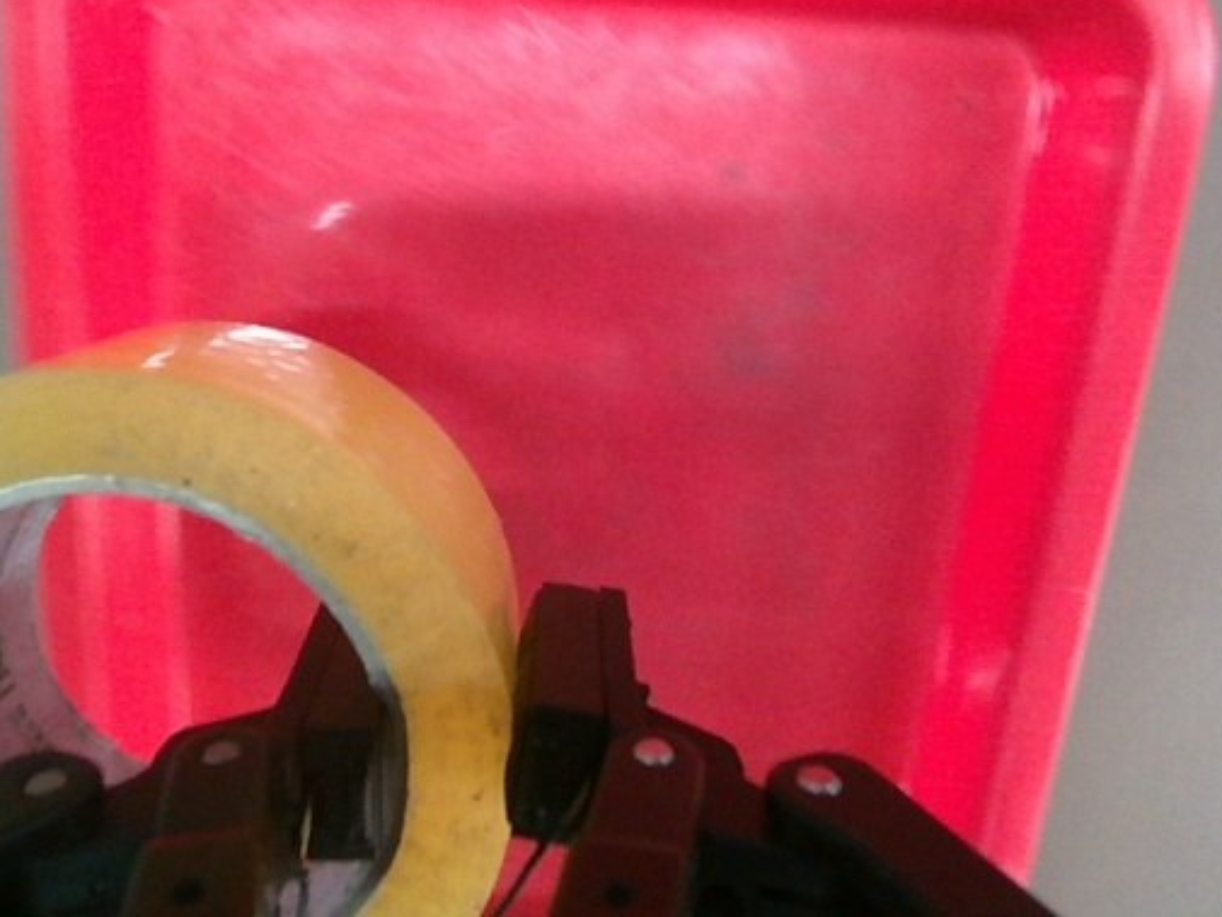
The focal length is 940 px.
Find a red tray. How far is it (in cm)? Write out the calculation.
Location: (751, 204)
Edges: (9, 147), (1135, 409)
Size in pixels = sqrt((1135 - 9)^2 + (409 - 147)^2) = 1156 px
Actual size ≈ 26.8 cm
Depth = focal length * actual size / size in pixels = 940 * 26.8 / 1156 = 21.8 cm
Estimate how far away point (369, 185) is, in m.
0.24
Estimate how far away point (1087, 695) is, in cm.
27.2
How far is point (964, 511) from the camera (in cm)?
25.6
